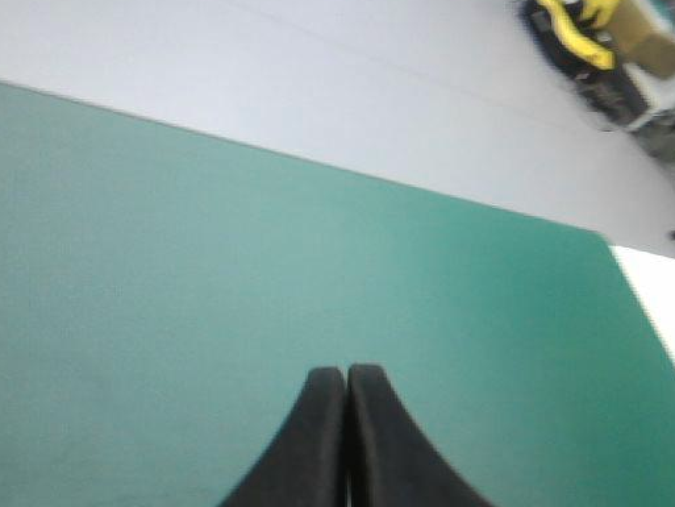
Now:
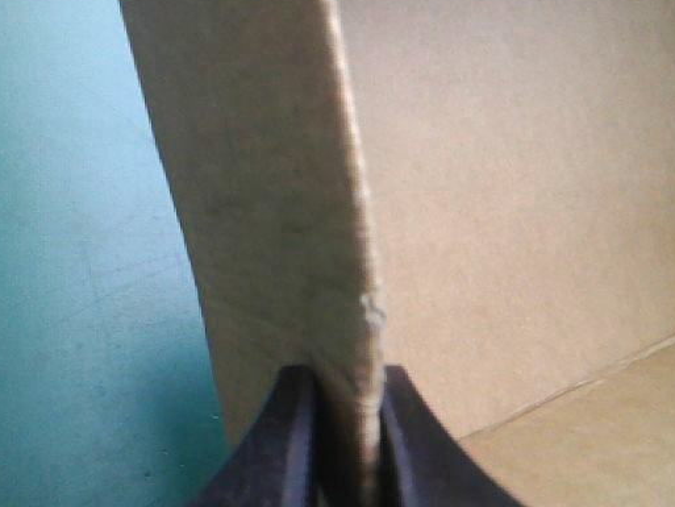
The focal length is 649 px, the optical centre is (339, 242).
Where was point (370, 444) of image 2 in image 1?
moved
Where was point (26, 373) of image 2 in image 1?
out of view
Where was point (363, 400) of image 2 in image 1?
moved
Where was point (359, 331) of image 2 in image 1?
out of view
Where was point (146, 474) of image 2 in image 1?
out of view
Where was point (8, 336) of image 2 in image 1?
out of view
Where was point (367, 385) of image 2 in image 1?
moved
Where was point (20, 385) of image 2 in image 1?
out of view
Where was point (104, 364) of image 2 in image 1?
out of view
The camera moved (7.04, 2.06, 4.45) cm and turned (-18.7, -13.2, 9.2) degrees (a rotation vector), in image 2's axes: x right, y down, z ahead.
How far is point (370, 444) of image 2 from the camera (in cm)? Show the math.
Match in image 1: it moved, so can't triangulate
Estimated depth ≈ 10.1 cm
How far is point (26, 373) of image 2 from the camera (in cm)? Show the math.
Match in image 1: out of view, so can't triangulate
Estimated depth ≈ 33.3 cm
